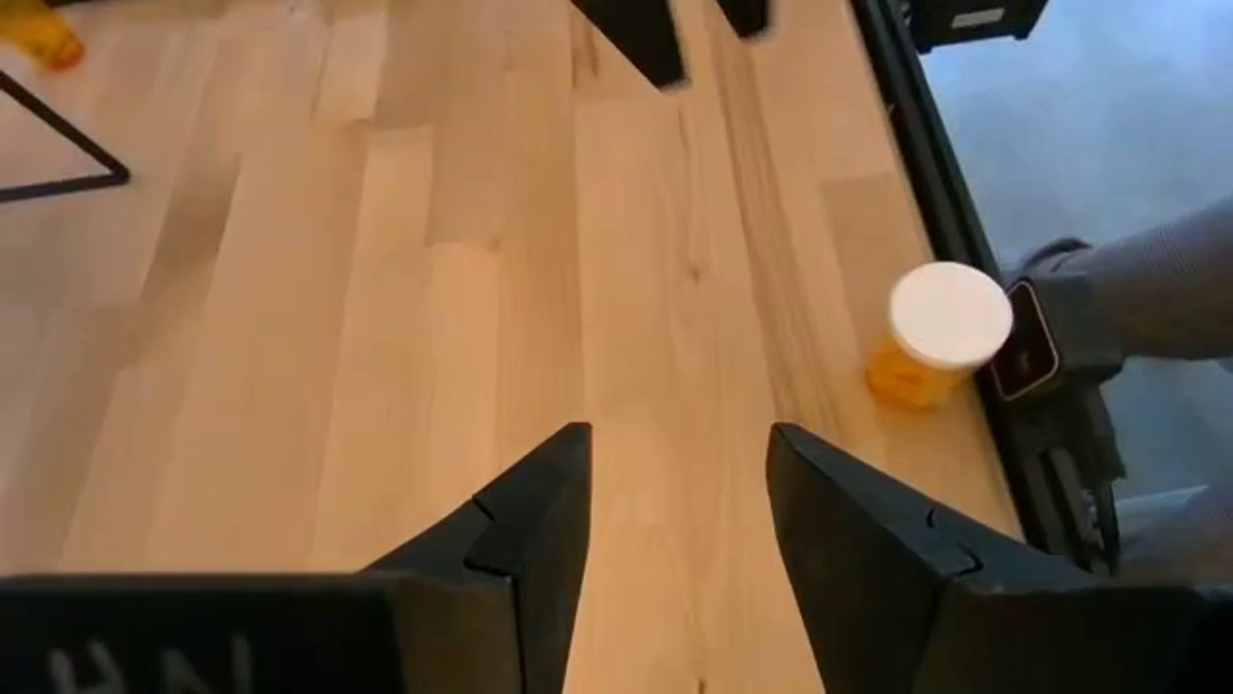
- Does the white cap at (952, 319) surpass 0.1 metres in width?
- No
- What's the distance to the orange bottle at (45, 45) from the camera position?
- Around 0.484 metres
